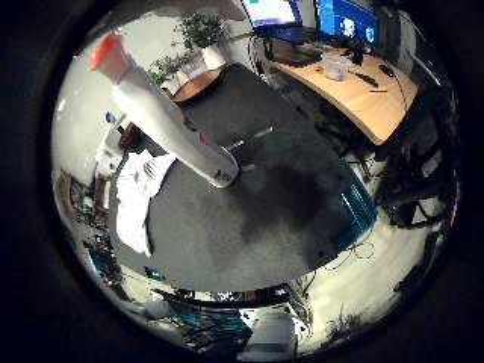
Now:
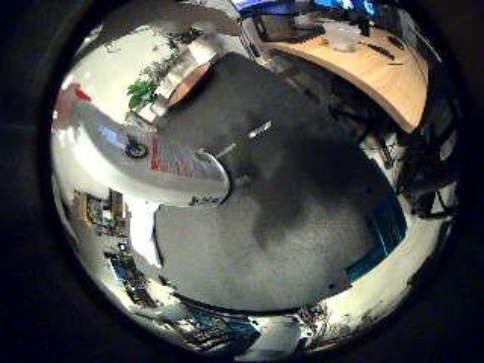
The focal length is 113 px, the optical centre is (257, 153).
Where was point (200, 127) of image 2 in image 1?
[209, 125]
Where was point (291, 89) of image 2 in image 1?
[288, 107]
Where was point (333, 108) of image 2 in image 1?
[320, 125]
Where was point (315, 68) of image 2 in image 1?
[307, 90]
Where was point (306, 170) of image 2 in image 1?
[296, 162]
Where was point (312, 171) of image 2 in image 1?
[300, 163]
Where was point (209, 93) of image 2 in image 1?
[218, 97]
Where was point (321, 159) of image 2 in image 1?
[306, 156]
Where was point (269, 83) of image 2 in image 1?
[272, 99]
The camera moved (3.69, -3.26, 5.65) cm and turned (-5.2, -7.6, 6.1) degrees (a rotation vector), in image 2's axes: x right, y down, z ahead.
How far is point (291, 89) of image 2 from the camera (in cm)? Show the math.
Same point in image 1: (288, 107)
Lens distortion: too large to triangulate
Estimated depth ≈ 19.9 cm
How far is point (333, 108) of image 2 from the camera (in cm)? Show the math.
Same point in image 1: (320, 125)
Lens distortion: too large to triangulate
Estimated depth ≈ 80.6 cm
